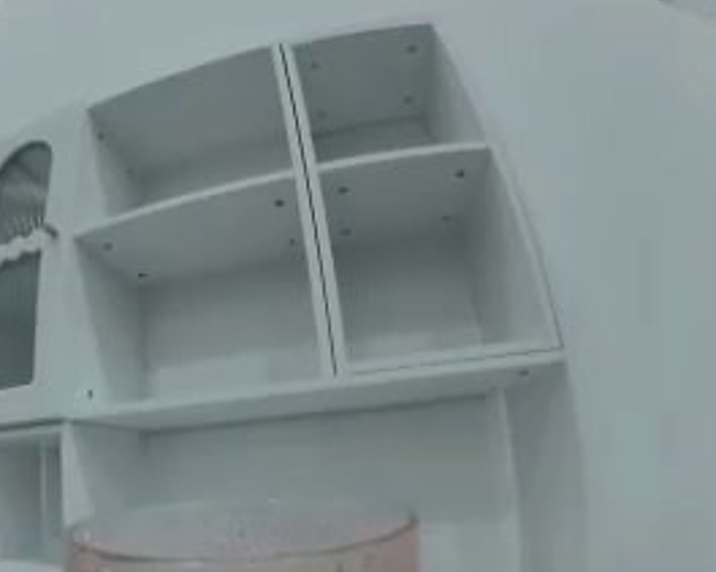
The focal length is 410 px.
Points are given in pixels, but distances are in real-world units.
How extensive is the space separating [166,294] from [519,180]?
0.678 meters

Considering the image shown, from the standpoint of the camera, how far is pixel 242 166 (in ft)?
2.977

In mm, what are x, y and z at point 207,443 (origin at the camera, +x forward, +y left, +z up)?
(688, 274, -289)

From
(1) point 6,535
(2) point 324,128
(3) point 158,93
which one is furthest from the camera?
(2) point 324,128

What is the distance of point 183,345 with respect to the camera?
0.765 m

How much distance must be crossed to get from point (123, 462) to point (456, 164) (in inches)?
29.13

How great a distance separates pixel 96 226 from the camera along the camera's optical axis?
60.1 cm

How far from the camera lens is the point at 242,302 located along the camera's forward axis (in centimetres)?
79.6

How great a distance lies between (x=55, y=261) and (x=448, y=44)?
2.478ft

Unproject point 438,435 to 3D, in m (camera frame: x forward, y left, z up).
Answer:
(0.698, -0.147, -0.250)

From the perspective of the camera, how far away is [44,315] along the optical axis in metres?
0.527

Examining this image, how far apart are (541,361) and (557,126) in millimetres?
464

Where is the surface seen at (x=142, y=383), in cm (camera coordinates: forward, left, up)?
(72.5, 42.5, -18.2)

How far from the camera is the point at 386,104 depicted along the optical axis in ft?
2.989

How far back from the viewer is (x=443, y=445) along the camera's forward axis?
69.0cm

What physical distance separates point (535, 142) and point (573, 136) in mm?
81

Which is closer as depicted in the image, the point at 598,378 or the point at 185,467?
the point at 598,378

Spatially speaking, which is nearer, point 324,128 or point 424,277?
point 424,277

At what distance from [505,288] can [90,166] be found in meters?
0.761

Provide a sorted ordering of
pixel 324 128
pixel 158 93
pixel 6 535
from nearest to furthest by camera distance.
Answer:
pixel 6 535
pixel 158 93
pixel 324 128

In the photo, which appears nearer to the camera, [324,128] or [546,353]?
[546,353]

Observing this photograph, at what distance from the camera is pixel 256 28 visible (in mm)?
1073

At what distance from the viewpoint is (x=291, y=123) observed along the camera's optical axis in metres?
0.658
